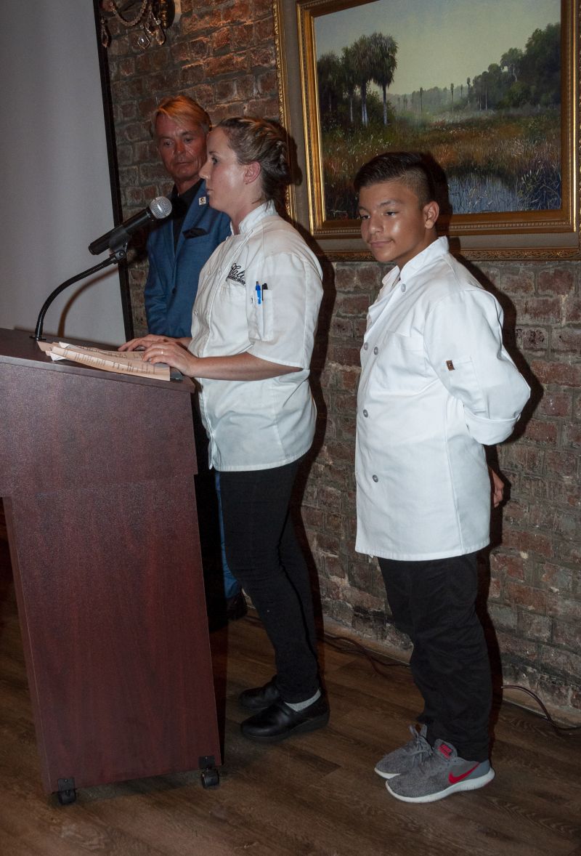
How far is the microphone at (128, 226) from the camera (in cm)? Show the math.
Edges: (93, 255), (170, 201)
Physical size parallel to the image plane ≈ 23.2 cm
Apparent size = √((170 - 93)² + (255 - 201)²) = 94 px
Focal length ≈ 870 px
Distance = focal length × physical size / apparent size = 870 × 23.2 / 94 = 214.7 cm
